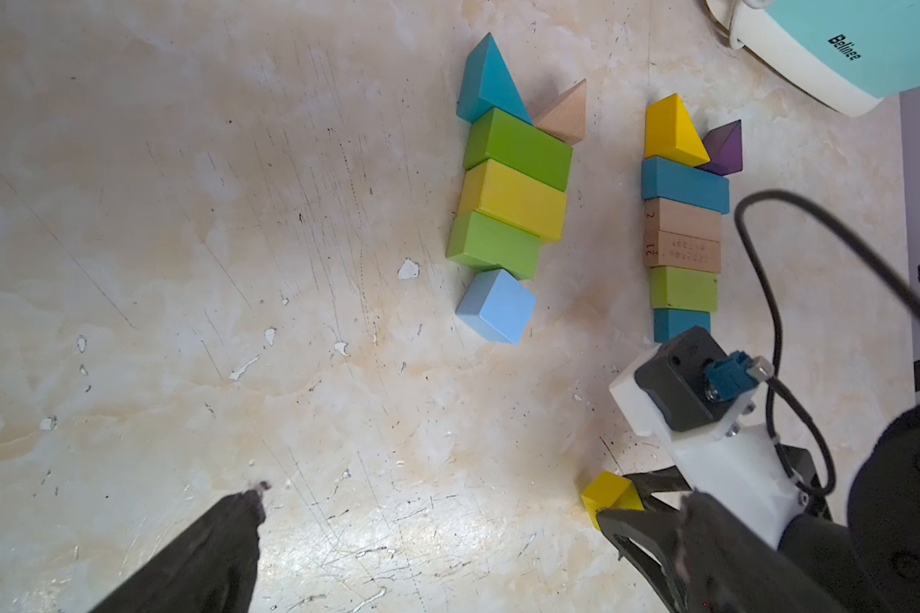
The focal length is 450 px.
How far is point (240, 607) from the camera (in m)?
0.09
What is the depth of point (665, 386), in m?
0.20
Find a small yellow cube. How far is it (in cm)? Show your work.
Pixel: (610, 492)
Opposite edges: (585, 507), (633, 486)
Span in the image = sqrt((633 - 585)**2 + (507 - 486)**2) = 52 px
Actual span ~ 3.4 cm
Distance from the camera = focal length * actual span / span in the image = 450 * 3.4 / 52 = 29.4 cm
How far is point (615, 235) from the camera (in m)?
0.34
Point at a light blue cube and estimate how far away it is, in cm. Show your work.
Pixel: (498, 305)
Opposite edges: (467, 289), (527, 322)
Span in the image = sqrt((527 - 467)**2 + (322 - 289)**2) = 68 px
Actual span ~ 3.9 cm
Distance from the camera = focal length * actual span / span in the image = 450 * 3.9 / 68 = 25.8 cm
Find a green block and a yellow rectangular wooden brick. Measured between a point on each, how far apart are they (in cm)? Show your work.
Green block: pixel (507, 140), depth ~ 26.4 cm
Yellow rectangular wooden brick: pixel (503, 193), depth ~ 26.0 cm
Difference in the image plane ~ 3.0 cm
Depth difference = 26.4 - 26.0 = 0.4 cm
Straight-line distance = sqrt(difference in the image plane**2 + depth difference**2) = sqrt(3.0**2 + 0.4**2) = 3.0 cm
